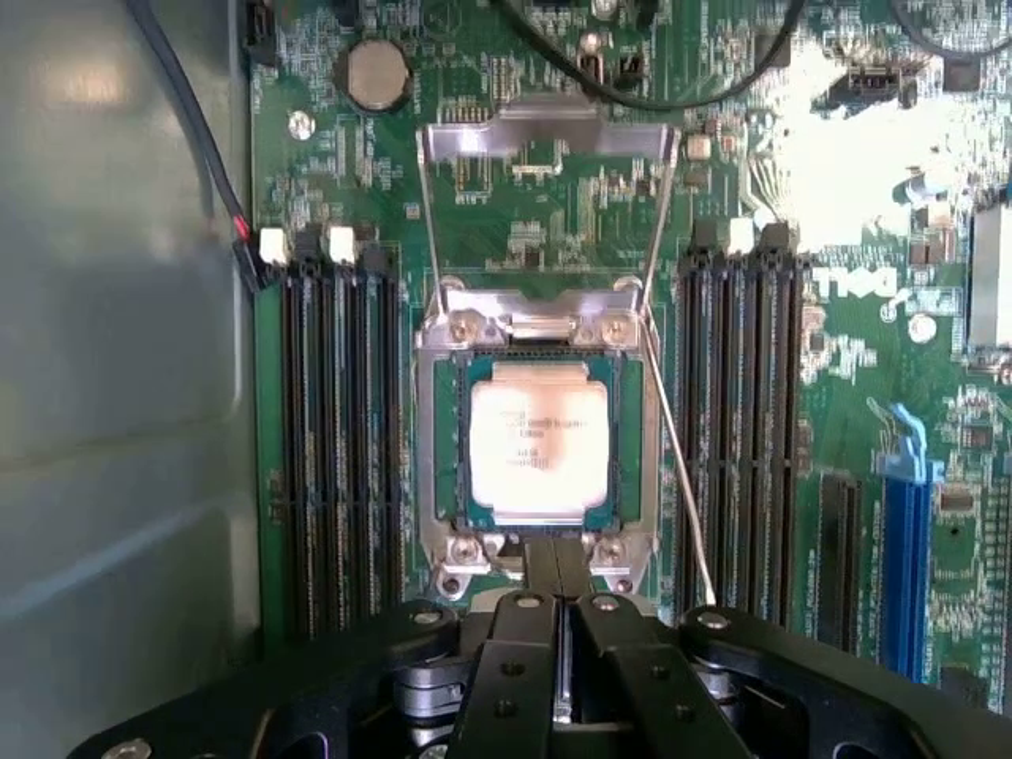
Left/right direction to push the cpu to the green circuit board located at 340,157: left.
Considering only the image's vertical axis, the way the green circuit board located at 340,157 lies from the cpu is up.
